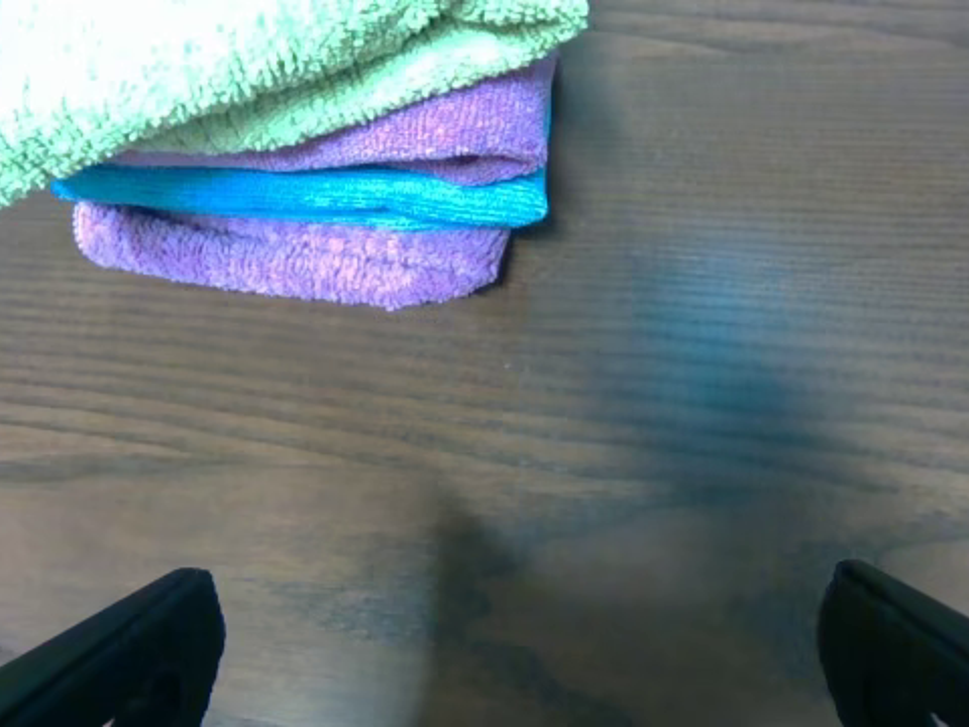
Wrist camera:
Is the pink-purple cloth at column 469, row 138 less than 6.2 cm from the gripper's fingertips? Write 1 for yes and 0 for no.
0
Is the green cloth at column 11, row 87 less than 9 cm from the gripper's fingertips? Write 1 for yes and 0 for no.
0
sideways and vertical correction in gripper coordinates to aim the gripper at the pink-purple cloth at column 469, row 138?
0.9 cm left; 5.0 cm up
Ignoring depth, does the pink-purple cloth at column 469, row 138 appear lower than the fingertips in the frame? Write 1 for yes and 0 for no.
0
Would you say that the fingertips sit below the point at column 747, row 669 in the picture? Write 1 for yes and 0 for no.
0
